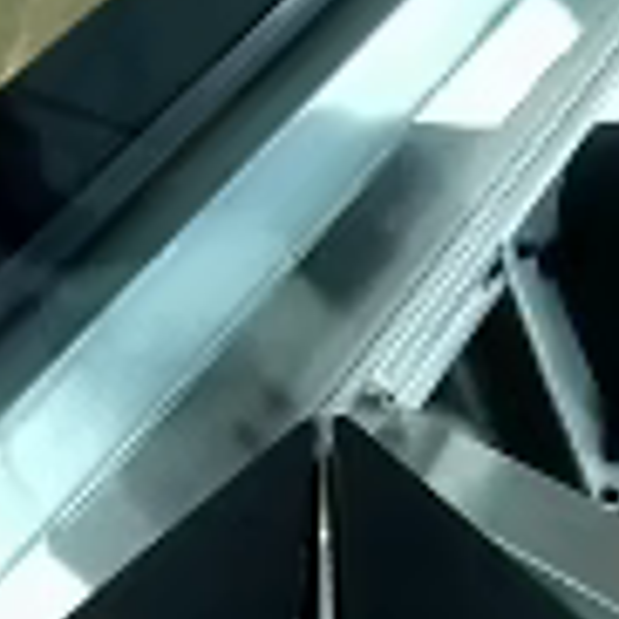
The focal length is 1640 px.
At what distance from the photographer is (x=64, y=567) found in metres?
0.477

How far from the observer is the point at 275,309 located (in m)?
0.551

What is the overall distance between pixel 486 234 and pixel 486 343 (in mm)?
43

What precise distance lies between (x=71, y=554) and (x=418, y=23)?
24.4cm

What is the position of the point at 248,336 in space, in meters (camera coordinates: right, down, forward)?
(-0.020, 0.009, 0.540)

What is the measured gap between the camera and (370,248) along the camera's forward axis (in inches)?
23.28

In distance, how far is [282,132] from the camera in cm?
54.6

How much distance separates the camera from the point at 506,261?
24.60 inches

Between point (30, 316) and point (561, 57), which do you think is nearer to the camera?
point (30, 316)

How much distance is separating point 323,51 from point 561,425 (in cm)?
19.5

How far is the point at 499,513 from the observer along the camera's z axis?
48.0cm

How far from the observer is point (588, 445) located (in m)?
0.679

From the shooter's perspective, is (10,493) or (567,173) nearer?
(10,493)

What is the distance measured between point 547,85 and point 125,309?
0.261 m

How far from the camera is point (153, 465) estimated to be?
19.93 inches

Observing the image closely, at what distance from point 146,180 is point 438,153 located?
0.151m

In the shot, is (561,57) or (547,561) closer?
(547,561)

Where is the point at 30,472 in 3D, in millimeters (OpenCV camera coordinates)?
(-79, 46, 465)

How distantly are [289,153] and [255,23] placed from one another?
4.5 cm

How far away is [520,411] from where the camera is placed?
653mm

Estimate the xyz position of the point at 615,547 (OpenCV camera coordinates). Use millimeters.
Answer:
(85, 66, 457)
